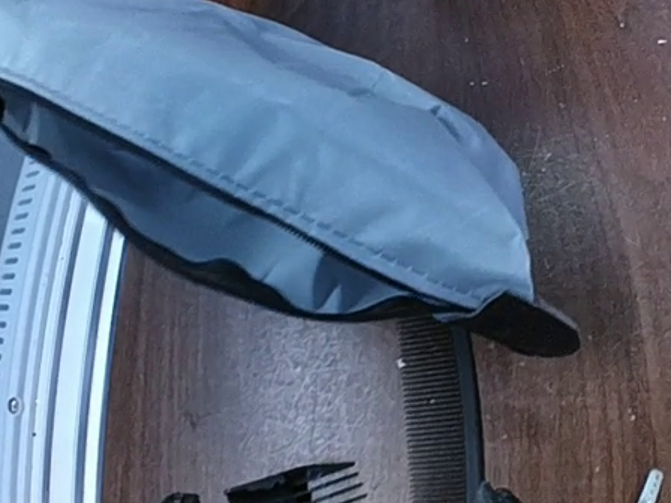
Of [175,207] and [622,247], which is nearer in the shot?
[175,207]

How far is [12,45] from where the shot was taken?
0.114m

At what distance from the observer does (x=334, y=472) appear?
192 millimetres

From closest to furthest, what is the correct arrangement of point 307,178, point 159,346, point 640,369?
1. point 307,178
2. point 640,369
3. point 159,346

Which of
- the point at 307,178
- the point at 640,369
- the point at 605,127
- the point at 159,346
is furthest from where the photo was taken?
the point at 159,346

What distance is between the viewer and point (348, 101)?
123 mm

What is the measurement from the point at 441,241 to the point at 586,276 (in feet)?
0.316

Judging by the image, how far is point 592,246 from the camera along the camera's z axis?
0.604ft

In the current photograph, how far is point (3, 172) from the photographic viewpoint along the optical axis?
341mm

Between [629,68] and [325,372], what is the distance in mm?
195

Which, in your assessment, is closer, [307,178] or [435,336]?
[307,178]

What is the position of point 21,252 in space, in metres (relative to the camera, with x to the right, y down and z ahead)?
(-0.213, 0.001, 0.301)

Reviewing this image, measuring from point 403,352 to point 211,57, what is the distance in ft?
0.435

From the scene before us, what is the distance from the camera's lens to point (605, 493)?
15.4 cm

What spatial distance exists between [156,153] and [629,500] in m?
0.193

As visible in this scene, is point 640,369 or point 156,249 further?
point 640,369

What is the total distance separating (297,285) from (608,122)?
15.8 cm

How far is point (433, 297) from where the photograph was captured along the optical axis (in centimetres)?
12.5

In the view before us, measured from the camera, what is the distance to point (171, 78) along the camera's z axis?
0.115 m

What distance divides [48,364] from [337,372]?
0.180 metres

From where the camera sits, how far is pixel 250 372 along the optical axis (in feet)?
0.719

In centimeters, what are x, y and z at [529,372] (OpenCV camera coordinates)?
(7.3, 4.6, 17.9)

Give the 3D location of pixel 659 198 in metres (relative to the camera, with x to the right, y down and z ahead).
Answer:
(0.133, -0.022, 0.179)
